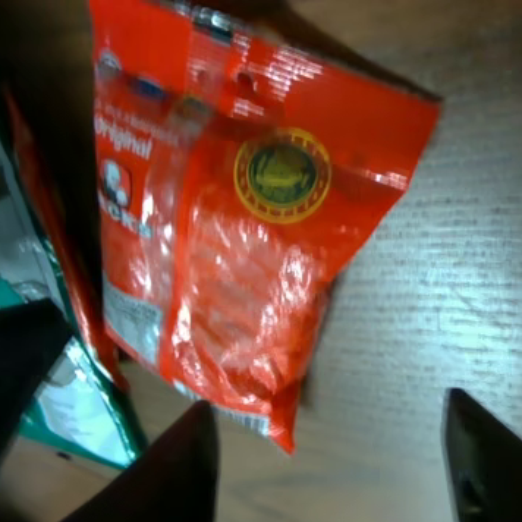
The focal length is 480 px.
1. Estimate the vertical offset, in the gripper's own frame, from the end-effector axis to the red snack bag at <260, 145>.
1.8 inches up.
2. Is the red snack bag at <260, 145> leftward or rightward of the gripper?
Left.
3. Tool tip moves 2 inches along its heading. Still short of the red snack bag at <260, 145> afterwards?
Yes.
